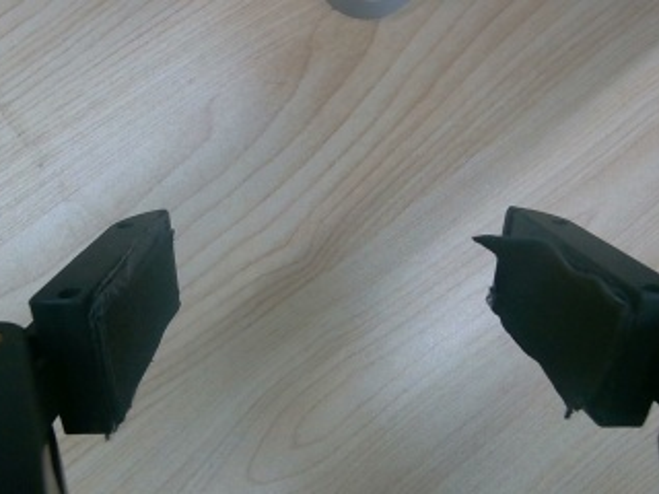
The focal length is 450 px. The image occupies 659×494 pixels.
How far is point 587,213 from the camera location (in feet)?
0.63

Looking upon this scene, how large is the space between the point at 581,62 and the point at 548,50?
15 millimetres

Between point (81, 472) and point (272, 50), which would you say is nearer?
point (81, 472)

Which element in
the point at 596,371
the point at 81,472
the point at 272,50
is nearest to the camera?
the point at 596,371

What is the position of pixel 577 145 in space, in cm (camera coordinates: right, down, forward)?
(10.5, -4.3, 19.4)

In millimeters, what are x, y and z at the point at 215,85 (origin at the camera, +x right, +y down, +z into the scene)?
(-47, -67, 182)

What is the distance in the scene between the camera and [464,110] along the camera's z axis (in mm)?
191

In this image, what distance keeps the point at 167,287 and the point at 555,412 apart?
6.28 inches

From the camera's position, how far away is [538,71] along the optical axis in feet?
0.65

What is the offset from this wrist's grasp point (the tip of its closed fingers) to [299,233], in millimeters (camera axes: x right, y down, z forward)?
(-11, -1, 71)

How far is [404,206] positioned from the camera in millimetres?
184

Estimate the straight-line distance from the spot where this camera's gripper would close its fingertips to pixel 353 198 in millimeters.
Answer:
77

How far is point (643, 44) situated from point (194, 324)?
0.23 meters

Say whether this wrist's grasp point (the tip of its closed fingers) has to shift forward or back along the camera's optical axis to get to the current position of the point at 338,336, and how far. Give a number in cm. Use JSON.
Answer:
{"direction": "forward", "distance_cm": 6.8}

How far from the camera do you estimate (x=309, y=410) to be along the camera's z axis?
0.563ft

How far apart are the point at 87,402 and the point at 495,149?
17.5 cm

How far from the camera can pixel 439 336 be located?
0.589 feet

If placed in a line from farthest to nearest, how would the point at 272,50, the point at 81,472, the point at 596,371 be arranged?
the point at 272,50
the point at 81,472
the point at 596,371

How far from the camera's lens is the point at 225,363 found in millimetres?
171

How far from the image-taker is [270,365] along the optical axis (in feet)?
0.56

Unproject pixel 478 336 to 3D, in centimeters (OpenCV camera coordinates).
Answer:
(5.9, 3.6, 18.1)

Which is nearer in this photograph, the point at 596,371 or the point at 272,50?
the point at 596,371

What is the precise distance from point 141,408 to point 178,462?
0.03 metres

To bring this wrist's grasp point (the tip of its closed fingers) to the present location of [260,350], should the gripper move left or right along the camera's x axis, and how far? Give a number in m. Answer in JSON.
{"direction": "left", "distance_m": 0.026}

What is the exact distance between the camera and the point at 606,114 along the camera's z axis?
197 mm

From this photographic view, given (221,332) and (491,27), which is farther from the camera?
(491,27)

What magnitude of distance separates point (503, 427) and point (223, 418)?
10.9 centimetres
